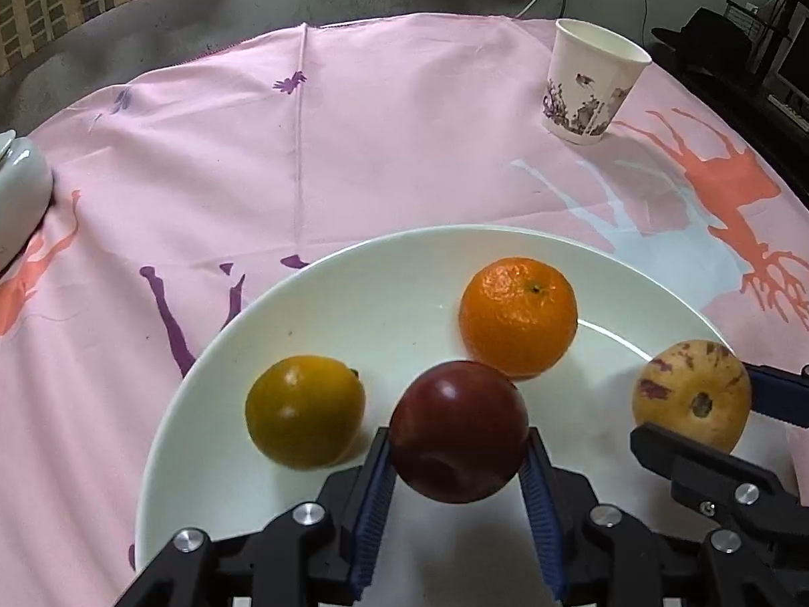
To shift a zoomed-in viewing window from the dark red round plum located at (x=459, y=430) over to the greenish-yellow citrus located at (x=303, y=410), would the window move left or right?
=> left
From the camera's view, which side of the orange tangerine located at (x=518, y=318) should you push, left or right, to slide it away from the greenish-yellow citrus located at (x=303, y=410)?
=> left
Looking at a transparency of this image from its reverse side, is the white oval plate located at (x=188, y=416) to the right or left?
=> right
